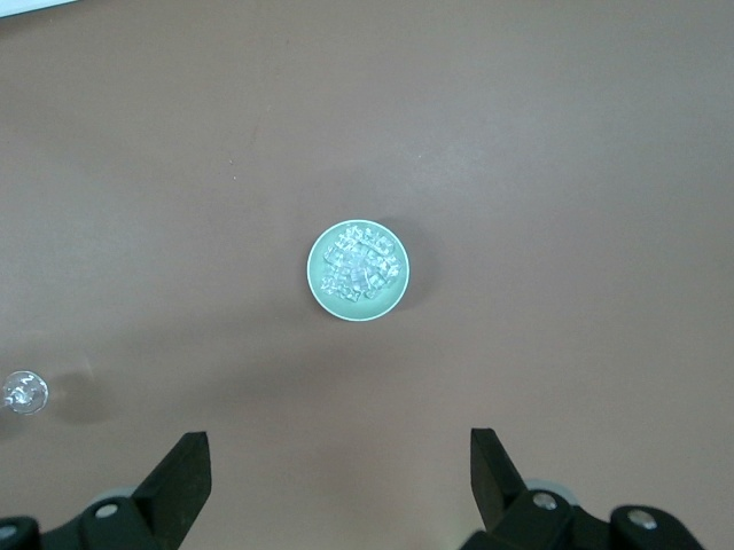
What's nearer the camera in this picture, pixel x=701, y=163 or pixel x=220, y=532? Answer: pixel x=701, y=163
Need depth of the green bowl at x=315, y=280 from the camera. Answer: 60.5 cm
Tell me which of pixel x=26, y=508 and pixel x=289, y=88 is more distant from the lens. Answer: pixel x=26, y=508
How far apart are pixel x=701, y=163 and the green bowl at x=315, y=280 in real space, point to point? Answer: 54.7 cm
